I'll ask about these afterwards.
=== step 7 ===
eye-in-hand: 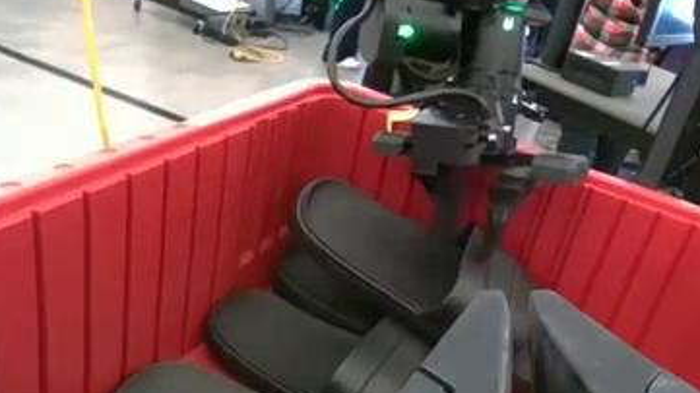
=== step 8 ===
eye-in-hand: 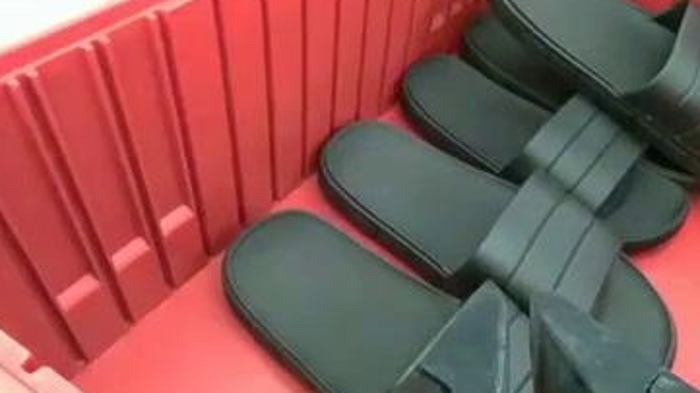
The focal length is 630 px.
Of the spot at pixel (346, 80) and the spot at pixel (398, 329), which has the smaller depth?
the spot at pixel (398, 329)
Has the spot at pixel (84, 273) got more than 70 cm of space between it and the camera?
no
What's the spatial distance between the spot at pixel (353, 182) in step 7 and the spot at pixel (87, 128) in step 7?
253.9 cm
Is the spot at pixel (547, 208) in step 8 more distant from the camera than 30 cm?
yes
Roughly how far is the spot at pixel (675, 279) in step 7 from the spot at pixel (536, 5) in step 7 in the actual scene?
26.3 cm
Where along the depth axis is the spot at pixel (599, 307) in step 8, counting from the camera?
39.4 cm
